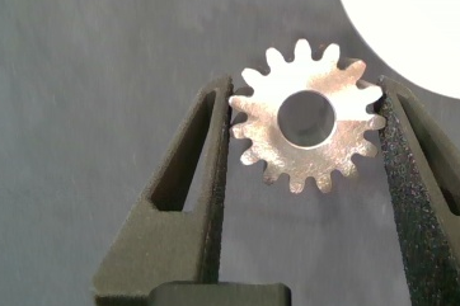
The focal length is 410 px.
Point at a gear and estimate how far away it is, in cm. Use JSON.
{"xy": [309, 75], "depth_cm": 10.9}
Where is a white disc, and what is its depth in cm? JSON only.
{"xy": [441, 28], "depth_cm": 18.8}
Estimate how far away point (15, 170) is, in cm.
20.7
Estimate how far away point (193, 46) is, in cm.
19.8
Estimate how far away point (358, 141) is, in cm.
11.0
